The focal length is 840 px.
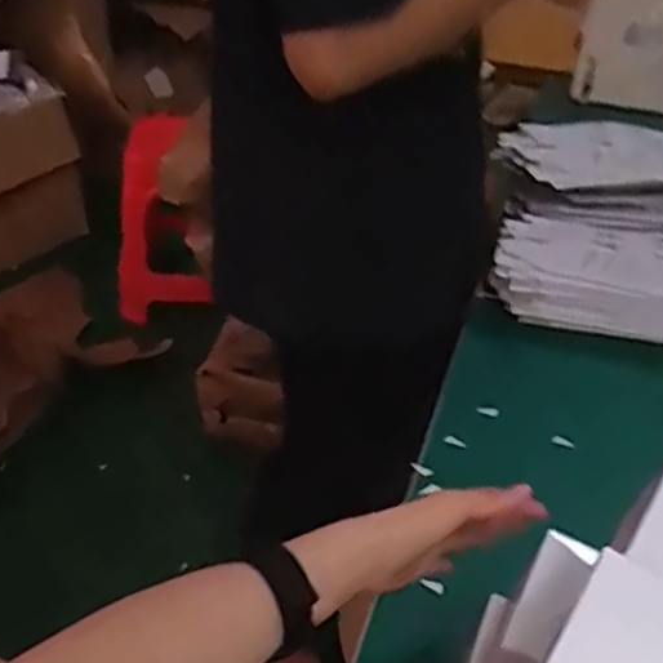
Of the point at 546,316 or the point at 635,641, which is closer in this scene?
the point at 635,641

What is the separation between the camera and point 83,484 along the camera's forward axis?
5.626 ft

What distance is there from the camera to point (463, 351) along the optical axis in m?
0.89

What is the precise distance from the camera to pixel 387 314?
47.97 inches

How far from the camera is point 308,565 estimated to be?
450 mm

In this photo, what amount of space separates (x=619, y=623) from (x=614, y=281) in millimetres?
634

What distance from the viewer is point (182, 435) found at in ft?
5.95

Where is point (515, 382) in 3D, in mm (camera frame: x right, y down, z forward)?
(190, 54, 873)

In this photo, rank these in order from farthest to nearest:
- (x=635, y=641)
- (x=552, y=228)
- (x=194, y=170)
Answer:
1. (x=194, y=170)
2. (x=552, y=228)
3. (x=635, y=641)

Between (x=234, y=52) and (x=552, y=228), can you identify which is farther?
(x=552, y=228)

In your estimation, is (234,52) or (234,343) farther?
(234,343)

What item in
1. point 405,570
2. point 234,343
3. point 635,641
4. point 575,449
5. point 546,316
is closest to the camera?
point 635,641

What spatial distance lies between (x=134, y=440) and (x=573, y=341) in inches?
44.03

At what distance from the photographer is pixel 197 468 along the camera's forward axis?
176.2cm

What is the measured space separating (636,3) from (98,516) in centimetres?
135.9

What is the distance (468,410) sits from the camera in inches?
32.75

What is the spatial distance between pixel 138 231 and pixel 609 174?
1341 millimetres

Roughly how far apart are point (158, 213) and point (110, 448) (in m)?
0.61

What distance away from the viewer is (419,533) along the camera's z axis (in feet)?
1.59

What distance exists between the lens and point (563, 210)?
102.2cm

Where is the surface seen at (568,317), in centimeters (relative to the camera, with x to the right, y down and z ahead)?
(25.5, -1.3, 91.7)

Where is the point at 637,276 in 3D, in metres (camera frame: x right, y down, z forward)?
(0.321, -0.056, 0.897)

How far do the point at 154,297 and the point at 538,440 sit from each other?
150.0 cm
